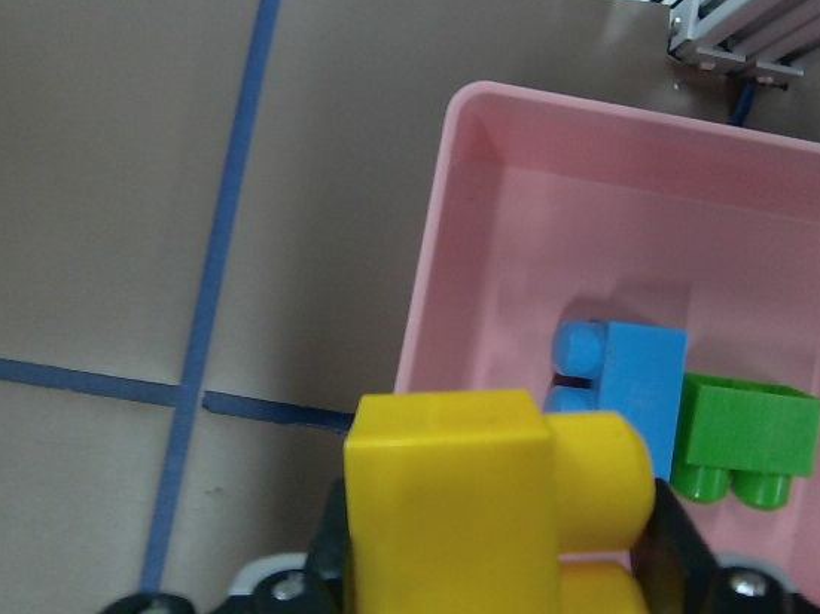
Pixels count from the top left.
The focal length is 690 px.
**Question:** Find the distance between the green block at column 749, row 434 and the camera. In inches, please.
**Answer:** 12.6

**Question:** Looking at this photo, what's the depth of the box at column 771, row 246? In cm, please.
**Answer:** 36.1

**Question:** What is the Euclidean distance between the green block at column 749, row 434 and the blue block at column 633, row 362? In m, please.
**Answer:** 0.065

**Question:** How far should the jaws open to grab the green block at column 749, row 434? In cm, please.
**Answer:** 6.6

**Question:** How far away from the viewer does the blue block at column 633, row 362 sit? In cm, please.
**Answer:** 31.8

